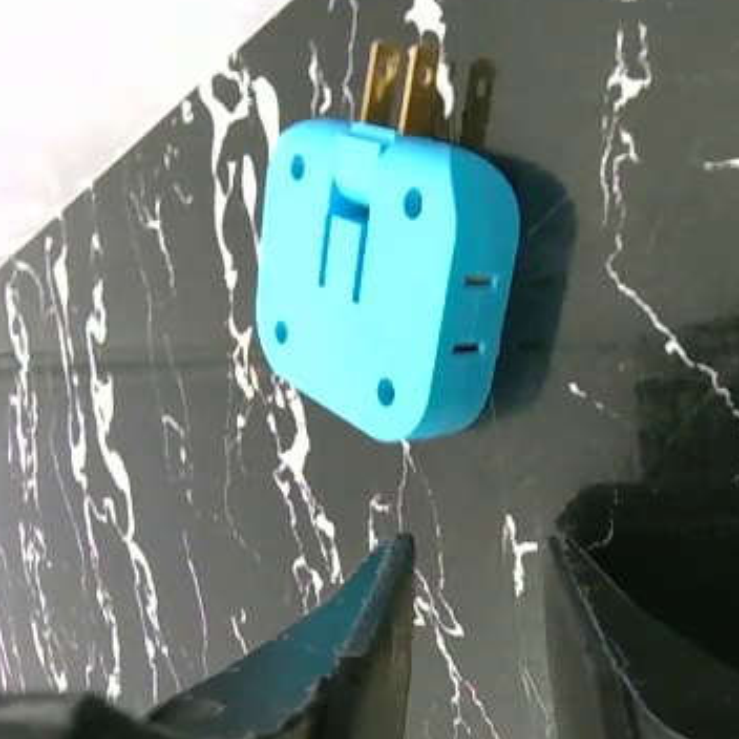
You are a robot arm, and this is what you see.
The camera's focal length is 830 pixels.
From the fingertips, how far forward (along the gripper axis) is the light blue plug?
1: 13.2 in
2: 1.7 in
3: 3.4 in
4: 6.7 in
-> 2
How big is the sideways gap from the hand to the light blue plug, and which way?
-> 0.6 in left.
